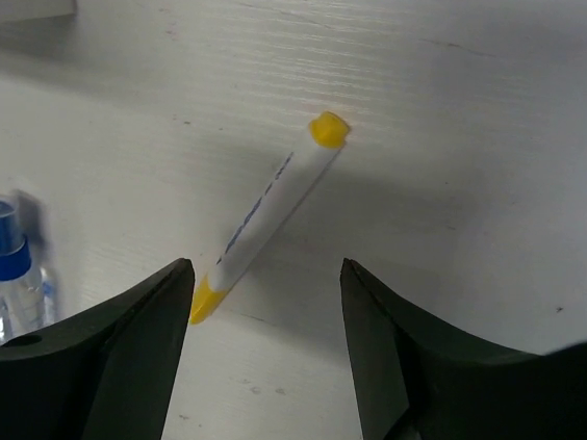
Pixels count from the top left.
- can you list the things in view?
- white and yellow stick, clear and blue bottle, black gripper fingers, part of a grey object
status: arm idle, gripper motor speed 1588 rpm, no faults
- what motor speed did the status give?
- the gripper motor speed was 1588 rpm.
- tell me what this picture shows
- a dim view from a gripper over a pale surface, with a white stick with yellow ends in the middle and part of a clear bottle at the left edge.
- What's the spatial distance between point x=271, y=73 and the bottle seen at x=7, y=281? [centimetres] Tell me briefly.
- Roughly 17.3 centimeters.
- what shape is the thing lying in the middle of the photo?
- it's long, thin and straight, like a rod.
